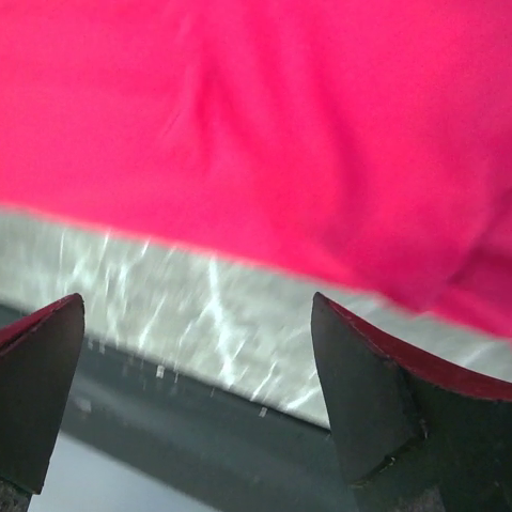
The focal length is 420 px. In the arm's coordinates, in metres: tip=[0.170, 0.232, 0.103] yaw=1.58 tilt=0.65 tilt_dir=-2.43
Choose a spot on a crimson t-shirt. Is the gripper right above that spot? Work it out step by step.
Crimson t-shirt: at (288, 128)
Where the gripper would land: (277, 231)
Offset right in the picture ≈ 0.002 m
Offset up in the picture ≈ 0.052 m
Picture right, in the arm's axes = (cos(yaw), sin(yaw)) = (cos(1.58), sin(1.58)) = (-0.009, 1.000)
Picture up, in the arm's axes = (-sin(yaw), cos(yaw)) = (-1.000, -0.009)
Move = offset right * picture right + offset up * picture up = 0.002 * (-0.009, 1.000) + 0.052 * (-1.000, -0.009) = (-0.052, 0.002) m
New position = tip + move = (0.170, 0.232) + (-0.052, 0.002) = (0.118, 0.234) m
Distance to move = sqrt((-0.052)^2 + 0.002^2) = 0.052 m
Lined up (within 0.02 m)? 0.052 >= 0.02, so no
